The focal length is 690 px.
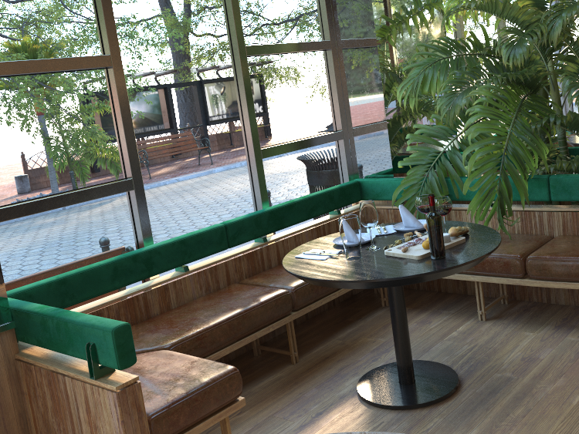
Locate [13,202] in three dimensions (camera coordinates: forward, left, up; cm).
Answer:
(351, 138, 8)

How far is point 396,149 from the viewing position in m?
5.17

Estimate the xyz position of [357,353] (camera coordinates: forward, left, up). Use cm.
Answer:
(412, -41, -81)

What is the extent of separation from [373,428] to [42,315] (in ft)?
5.10

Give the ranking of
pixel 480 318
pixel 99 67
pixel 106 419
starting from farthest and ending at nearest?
pixel 480 318, pixel 99 67, pixel 106 419

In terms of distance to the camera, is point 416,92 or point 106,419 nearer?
point 106,419

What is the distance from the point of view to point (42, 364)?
2.92m

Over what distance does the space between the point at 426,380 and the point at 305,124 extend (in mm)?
2224

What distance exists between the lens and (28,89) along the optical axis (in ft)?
11.6

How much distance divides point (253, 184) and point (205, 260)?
700 mm

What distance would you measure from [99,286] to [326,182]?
2139mm

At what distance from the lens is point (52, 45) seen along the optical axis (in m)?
3.62

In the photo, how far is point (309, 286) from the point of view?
4099mm

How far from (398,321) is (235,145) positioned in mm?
1735

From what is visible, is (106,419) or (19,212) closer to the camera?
(106,419)

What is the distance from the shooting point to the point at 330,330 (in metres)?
4.57

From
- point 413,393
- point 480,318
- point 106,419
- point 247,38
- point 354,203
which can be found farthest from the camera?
point 354,203

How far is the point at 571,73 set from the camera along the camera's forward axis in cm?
411

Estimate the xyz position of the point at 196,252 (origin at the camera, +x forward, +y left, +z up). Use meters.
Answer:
(4.10, 0.55, -0.21)

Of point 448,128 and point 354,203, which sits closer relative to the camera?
point 448,128

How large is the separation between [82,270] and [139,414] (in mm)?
1168

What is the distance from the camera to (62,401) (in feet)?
9.38

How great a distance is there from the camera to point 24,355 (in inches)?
120
